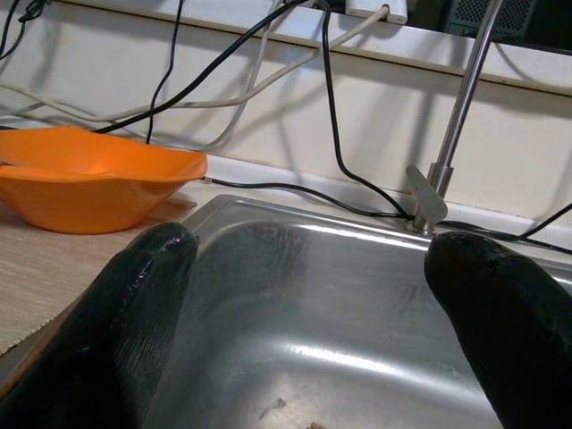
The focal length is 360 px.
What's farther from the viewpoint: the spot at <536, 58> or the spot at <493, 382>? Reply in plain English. The more distant is the spot at <536, 58>.
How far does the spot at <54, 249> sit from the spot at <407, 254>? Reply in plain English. Somewhere around 13.4 inches.
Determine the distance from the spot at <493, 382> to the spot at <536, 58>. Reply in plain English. They're about 18.2 inches apart.
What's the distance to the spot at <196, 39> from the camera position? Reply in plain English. Estimated at 18.2 inches.
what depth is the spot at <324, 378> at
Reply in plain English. The spot at <324, 378> sits about 16.2 inches away.
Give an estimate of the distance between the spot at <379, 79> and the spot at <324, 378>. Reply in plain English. Straight line: 14.7 inches.
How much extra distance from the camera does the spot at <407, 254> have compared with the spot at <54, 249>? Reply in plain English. By about 6.9 inches.
